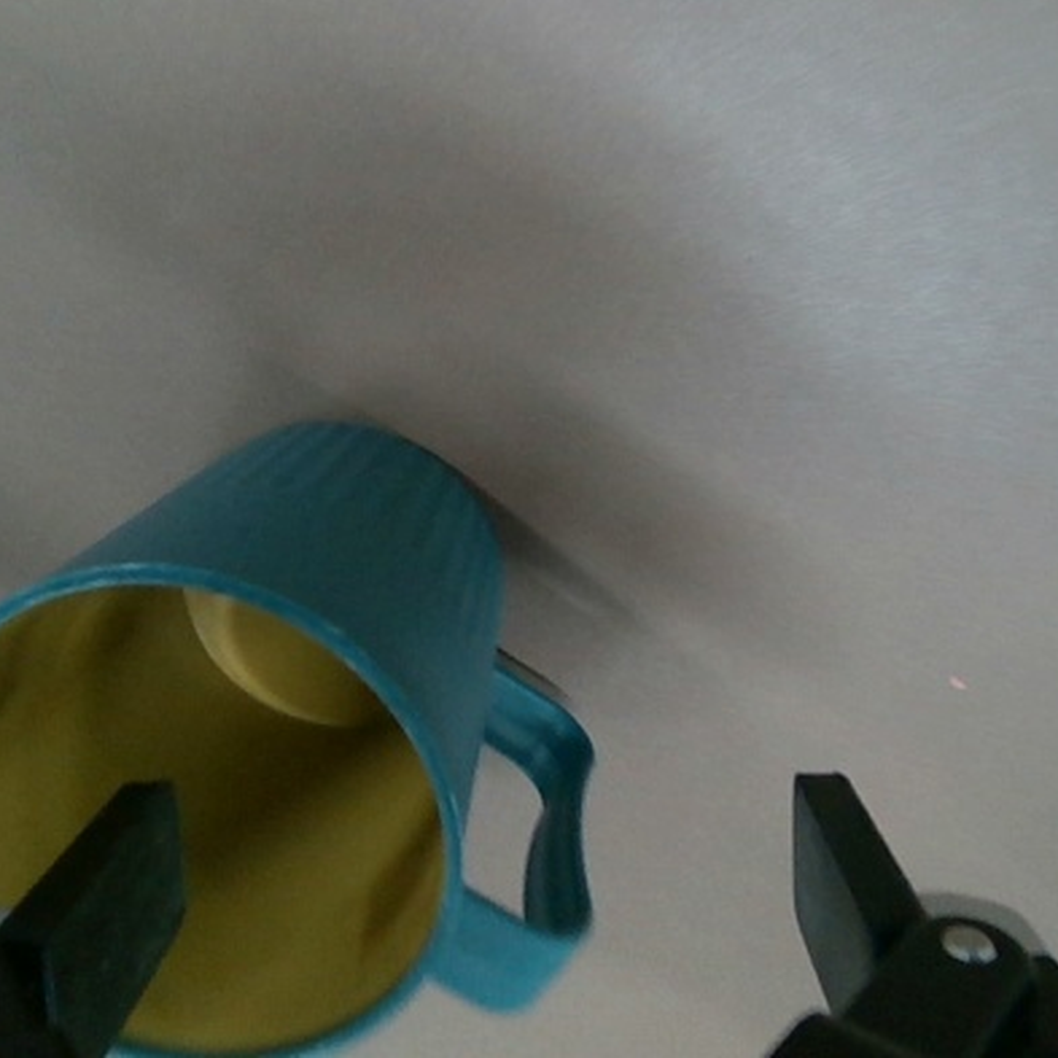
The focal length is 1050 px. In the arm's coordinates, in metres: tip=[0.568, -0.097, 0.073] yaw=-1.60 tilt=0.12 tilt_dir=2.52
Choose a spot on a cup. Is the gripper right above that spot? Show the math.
Cup: at (270, 647)
Where the gripper would land: (487, 795)
Error right in the picture ~ -0.057 m
Error up in the picture ~ -0.006 m (as if seen from straight overhead; perspective puts the point's pixel above the landing spot)
Picture right, in the arm's axes = (cos(yaw), sin(yaw)) = (cos(-1.60), sin(-1.60)) = (-0.029, -1.000)
Picture up, in the arm's axes = (-sin(yaw), cos(yaw)) = (1.000, -0.029)
Move = error right * picture right + error up * picture up = -0.057 * (-0.029, -1.000) + (-0.006) * (1.000, -0.029) = (-0.004, 0.057) m
New position = tip + move = (0.568, -0.097) + (-0.004, 0.057) = (0.564, -0.040) m
Length of the move = sqrt((-0.004)**2 + 0.057**2) = 0.057 m
Lined up (within 0.02 m)? 0.057 >= 0.02, so no
